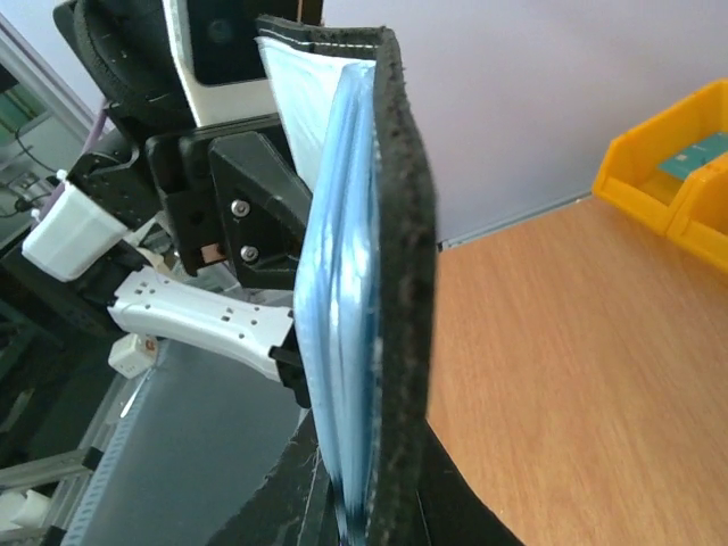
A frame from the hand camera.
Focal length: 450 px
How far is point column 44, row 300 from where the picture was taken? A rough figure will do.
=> about 0.44 m
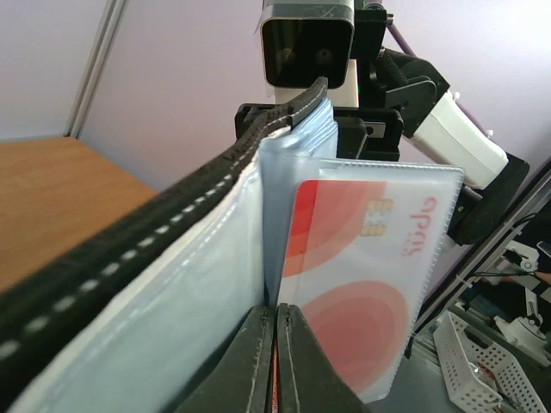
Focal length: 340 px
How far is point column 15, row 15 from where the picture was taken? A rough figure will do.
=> about 0.61 m
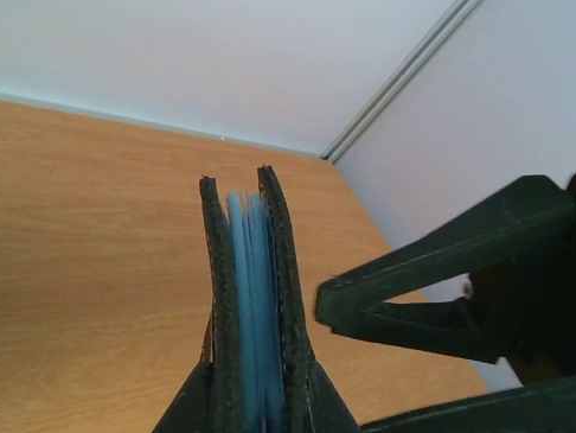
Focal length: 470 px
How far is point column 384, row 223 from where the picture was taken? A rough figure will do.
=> about 0.94 m
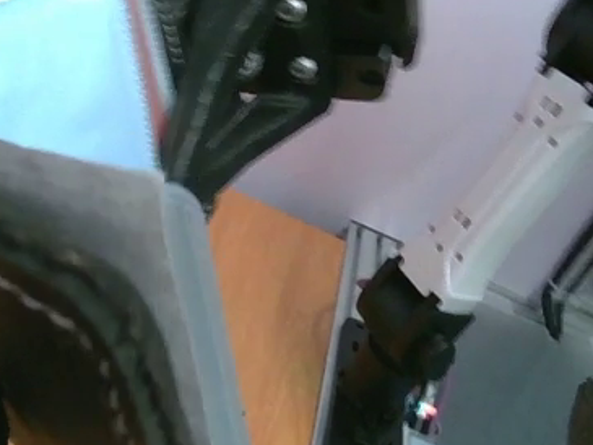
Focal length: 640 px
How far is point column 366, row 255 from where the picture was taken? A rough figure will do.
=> about 0.82 m
